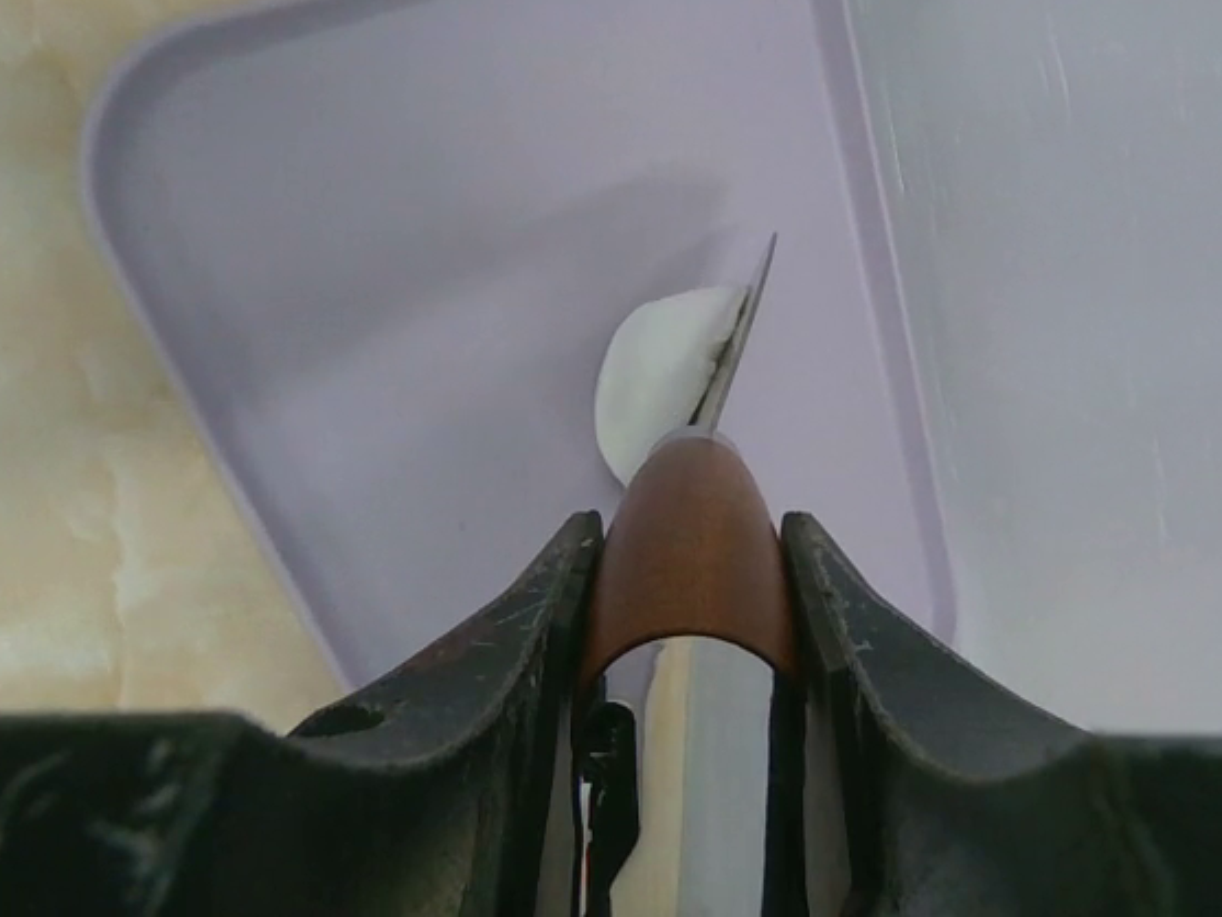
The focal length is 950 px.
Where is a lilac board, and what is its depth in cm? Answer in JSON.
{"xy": [472, 148], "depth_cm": 22.8}
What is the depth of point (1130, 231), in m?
0.301
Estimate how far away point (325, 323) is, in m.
0.211
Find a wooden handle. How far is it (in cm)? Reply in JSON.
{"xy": [692, 571], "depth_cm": 10.4}
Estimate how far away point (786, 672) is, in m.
0.093
